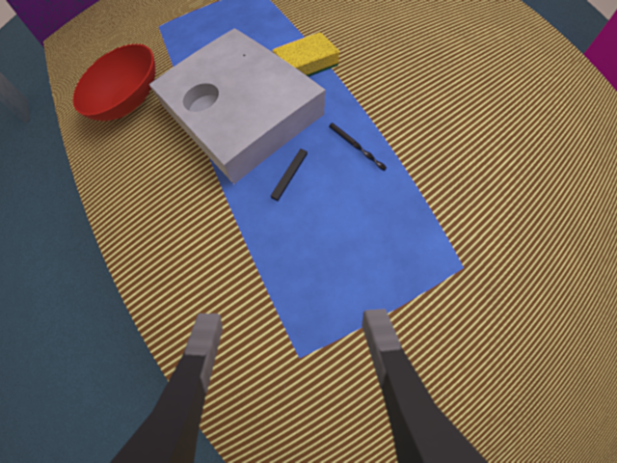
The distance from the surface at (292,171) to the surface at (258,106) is 91 mm.
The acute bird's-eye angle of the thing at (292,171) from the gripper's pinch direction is 59°.
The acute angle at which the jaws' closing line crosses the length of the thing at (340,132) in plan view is 47°.
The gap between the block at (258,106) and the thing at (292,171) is 23 mm.
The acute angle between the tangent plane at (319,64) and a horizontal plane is 89°.
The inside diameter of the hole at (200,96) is 50 mm.
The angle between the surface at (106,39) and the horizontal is 0°.
